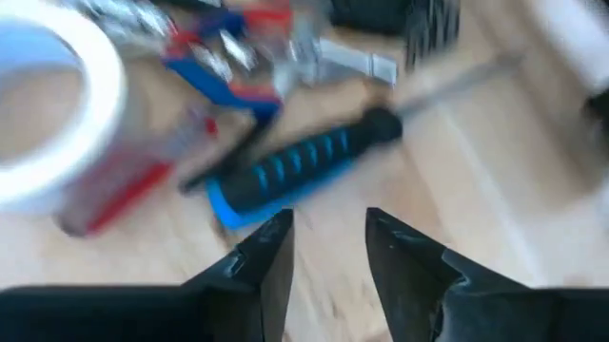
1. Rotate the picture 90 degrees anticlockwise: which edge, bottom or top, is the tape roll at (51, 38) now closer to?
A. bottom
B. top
A
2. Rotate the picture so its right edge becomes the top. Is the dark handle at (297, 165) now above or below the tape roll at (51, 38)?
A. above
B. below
A
